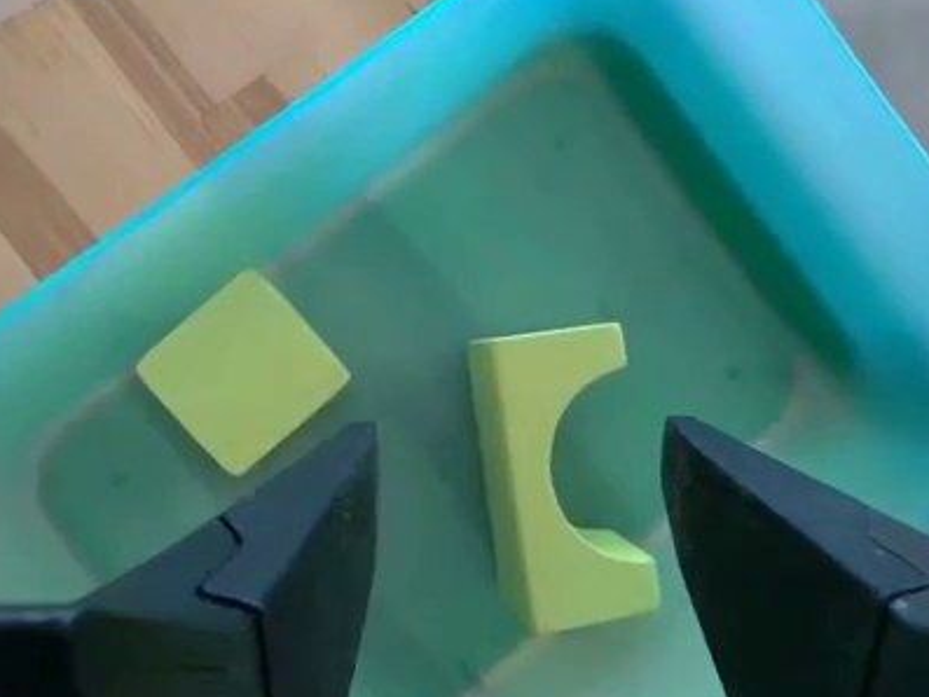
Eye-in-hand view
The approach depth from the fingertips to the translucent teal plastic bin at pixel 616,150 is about 0.10 m.
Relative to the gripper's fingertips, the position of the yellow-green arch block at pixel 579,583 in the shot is lower.
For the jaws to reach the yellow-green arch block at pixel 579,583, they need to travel 0.01 m right, 0.05 m down and 0.03 m forward.
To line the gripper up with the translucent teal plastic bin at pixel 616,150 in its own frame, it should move 0.03 m right and 0.03 m up.
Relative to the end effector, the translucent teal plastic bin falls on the right.
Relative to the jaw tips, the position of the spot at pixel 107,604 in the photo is lower.
